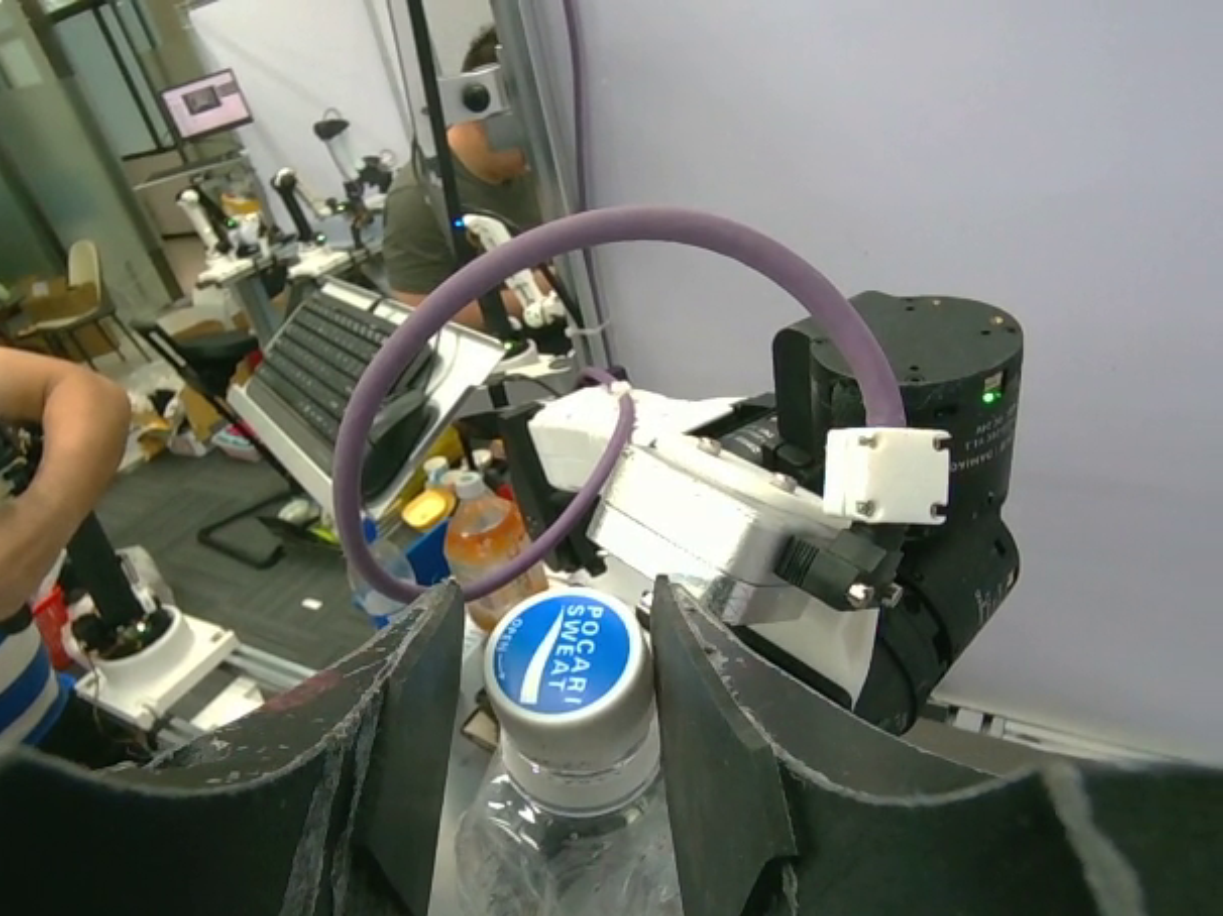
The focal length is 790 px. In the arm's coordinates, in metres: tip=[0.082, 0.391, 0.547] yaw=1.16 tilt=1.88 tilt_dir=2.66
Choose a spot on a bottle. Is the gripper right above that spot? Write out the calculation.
Bottle: pixel (566, 862)
Spot straight below the gripper: (557, 598)
Error right in the picture ≈ -0.008 m
Error up in the picture ≈ -0.025 m
Picture right, in the arm's axes = (cos(yaw), sin(yaw)) = (cos(1.16), sin(1.16)) = (0.399, 0.917)
Picture up, in the arm's axes = (-sin(yaw), cos(yaw)) = (-0.917, 0.399)
Move = error right × picture right + error up × picture up = -0.008 × (0.399, 0.917) + (-0.025) × (-0.917, 0.399) = (0.020, -0.017) m
New position = tip + move = (0.082, 0.391) + (0.020, -0.017) = (0.102, 0.374) m
Length of the move = √(0.020² + (-0.017)²) = 0.026 m
Lined up (within 0.02 m)? 0.026 ≥ 0.02, so no
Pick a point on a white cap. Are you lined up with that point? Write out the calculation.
White cap: pixel (566, 656)
Spot straight below the gripper: (557, 598)
Error right in the picture ≈ 0.001 m
Error up in the picture ≈ -0.015 m
Picture right, in the arm's axes = (cos(yaw), sin(yaw)) = (cos(1.16), sin(1.16)) = (0.399, 0.917)
Picture up, in the arm's axes = (-sin(yaw), cos(yaw)) = (-0.917, 0.399)
Move = error right × picture right + error up × picture up = 0.001 × (0.399, 0.917) + (-0.015) × (-0.917, 0.399) = (0.014, -0.005) m
New position = tip + move = (0.082, 0.391) + (0.014, -0.005) = (0.096, 0.386) m
Length of the move = √(0.014² + (-0.005)²) = 0.015 m
Lined up (within 0.02 m)? 0.015 < 0.02, so yes
